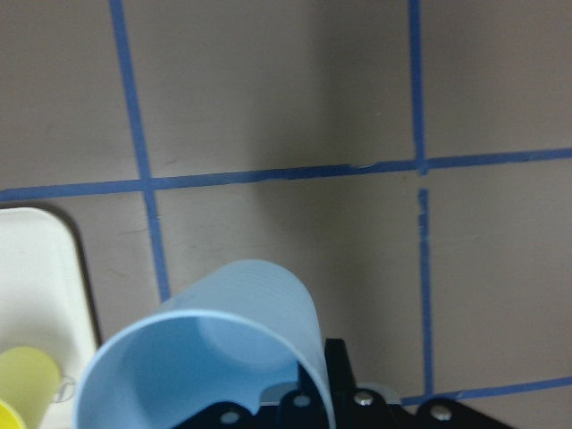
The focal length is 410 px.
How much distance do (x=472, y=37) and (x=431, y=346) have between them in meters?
0.29

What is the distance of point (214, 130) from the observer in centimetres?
34.9

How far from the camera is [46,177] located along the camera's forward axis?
34.4 centimetres

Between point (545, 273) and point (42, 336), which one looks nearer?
point (42, 336)

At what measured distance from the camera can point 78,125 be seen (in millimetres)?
338

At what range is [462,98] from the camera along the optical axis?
36.5 cm

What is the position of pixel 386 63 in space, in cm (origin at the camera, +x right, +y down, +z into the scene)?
(8.3, -12.9, 35.2)

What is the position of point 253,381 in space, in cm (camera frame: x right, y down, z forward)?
(-1.8, 8.5, 21.4)

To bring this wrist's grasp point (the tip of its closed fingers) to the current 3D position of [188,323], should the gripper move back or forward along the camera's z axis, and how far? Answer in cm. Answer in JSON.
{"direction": "forward", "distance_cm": 5.3}

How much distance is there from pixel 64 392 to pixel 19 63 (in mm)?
289

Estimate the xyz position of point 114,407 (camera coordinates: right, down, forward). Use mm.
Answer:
(-65, 71, 154)

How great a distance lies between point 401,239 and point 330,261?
0.07 m

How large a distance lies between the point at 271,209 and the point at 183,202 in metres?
0.08

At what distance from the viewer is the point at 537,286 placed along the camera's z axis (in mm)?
408

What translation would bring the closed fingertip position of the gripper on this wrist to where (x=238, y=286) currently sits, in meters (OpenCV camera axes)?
(-0.033, -0.029, 0.007)

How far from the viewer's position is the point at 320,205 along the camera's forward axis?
0.37 m

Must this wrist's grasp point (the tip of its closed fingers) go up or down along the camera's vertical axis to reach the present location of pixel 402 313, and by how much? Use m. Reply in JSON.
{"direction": "down", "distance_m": 0.036}

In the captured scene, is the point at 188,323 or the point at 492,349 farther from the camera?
the point at 492,349

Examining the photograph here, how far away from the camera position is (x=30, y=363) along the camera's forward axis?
34.9cm

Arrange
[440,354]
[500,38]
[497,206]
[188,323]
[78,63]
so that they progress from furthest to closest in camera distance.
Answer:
1. [440,354]
2. [497,206]
3. [500,38]
4. [78,63]
5. [188,323]

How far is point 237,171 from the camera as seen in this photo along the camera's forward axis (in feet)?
1.17

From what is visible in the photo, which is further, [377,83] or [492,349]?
[492,349]

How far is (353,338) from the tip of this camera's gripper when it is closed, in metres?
0.25

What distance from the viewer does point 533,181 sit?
15.20 inches

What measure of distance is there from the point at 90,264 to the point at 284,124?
20.8 centimetres

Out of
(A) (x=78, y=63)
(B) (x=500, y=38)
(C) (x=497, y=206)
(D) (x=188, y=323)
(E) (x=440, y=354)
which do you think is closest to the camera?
(D) (x=188, y=323)

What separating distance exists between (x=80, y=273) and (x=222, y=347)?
0.644 ft
